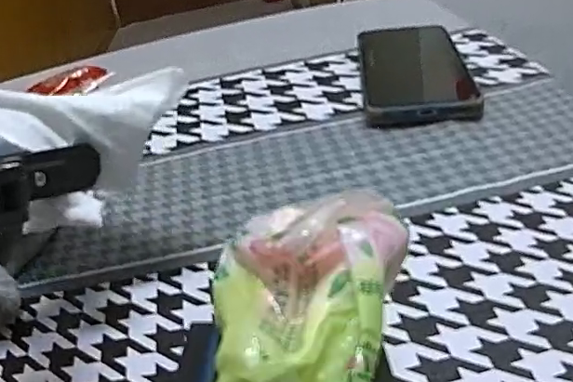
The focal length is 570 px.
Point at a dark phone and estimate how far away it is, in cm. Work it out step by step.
Location: (416, 78)
Opposite edges: (361, 81), (468, 71)
Apparent size = √((468 − 361)² + (81 − 71)²) = 107 px
Physical size ≈ 7.6 cm
Distance from the camera = focal length × physical size ÷ apparent size = 570 × 7.6 ÷ 107 = 40.5 cm
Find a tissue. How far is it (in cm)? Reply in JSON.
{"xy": [84, 112], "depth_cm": 22.8}
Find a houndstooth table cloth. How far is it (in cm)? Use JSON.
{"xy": [560, 265], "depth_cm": 22.5}
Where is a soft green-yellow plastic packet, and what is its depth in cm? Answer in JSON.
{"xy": [298, 361], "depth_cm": 9.7}
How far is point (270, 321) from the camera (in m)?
0.108
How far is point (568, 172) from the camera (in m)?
0.282
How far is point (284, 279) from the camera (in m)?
0.116
